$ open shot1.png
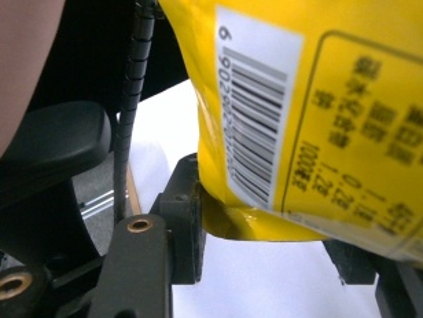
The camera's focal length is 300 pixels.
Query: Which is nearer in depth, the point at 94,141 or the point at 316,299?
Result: The point at 316,299 is nearer.
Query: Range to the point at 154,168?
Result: The depth is 11.4 in.
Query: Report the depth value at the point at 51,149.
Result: Somewhere near 9.1 in.
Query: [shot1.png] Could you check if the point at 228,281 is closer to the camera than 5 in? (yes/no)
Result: no
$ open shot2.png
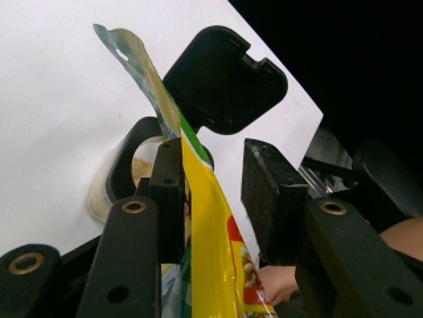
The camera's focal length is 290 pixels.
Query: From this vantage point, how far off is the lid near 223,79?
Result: The depth is 7.9 in.
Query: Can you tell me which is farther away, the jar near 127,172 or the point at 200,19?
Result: Looks like the point at 200,19.
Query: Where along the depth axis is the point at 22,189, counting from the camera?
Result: Depth: 8.7 in.
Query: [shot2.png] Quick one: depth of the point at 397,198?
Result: Roughly 16.1 in from the viewpoint.
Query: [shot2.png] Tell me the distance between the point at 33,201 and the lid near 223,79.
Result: Somewhere around 7.1 in.
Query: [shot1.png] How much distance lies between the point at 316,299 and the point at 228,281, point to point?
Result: Roughly 2.2 in in a straight line.
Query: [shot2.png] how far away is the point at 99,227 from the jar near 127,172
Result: Straight line: 3.4 in.
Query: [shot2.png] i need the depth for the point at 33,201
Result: Estimated at 8.8 in.
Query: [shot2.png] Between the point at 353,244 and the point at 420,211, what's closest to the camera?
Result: Closer: the point at 353,244
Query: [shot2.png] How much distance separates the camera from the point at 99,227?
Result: About 9.8 in.
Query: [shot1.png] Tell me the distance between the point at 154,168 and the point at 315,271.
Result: Estimated: 6.8 in.
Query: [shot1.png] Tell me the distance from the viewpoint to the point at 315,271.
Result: About 7.0 in.
